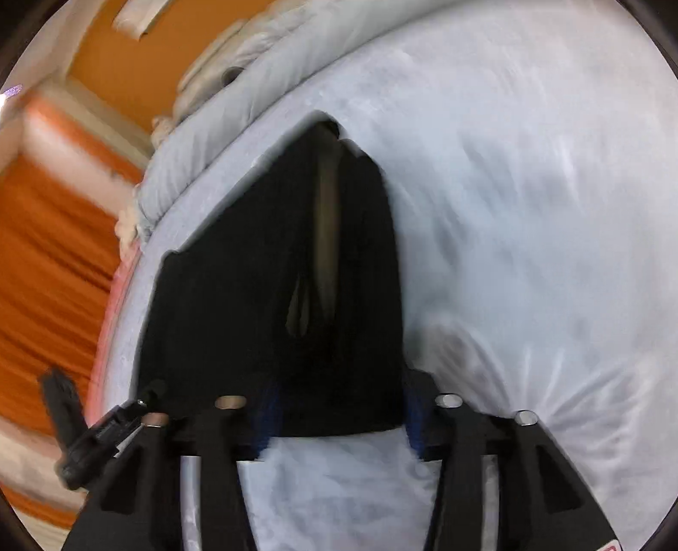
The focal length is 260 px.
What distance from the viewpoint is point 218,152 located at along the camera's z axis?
0.707 metres

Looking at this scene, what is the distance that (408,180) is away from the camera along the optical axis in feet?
0.556

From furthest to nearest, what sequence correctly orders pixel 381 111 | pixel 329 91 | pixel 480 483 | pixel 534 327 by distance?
pixel 329 91 > pixel 381 111 > pixel 534 327 > pixel 480 483

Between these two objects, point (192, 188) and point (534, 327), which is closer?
point (534, 327)

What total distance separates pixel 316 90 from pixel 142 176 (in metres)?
1.760

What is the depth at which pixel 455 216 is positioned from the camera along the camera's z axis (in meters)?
0.134

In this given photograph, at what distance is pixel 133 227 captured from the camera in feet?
5.507

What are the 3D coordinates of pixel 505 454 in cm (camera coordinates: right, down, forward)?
(5.3, 5.6, 5.8)

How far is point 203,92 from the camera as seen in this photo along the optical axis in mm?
871

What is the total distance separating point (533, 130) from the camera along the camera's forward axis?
0.399 feet

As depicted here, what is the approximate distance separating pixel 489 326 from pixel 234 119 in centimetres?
80.1

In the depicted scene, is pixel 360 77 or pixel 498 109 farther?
pixel 360 77

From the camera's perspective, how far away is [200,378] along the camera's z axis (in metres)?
0.176

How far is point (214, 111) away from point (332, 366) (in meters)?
0.882

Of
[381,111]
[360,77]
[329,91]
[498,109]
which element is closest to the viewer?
[498,109]

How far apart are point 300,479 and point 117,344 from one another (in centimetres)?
92.1

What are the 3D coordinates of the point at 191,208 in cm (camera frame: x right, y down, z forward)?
(-37.4, -17.3, 58.9)

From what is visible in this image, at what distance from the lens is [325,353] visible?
0.416ft

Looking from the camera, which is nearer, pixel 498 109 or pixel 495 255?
pixel 495 255

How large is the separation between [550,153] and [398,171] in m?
0.109

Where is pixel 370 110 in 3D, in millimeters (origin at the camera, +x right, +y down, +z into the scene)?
(35, -187, 257)

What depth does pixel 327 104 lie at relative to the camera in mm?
355

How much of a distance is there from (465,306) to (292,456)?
0.401 ft
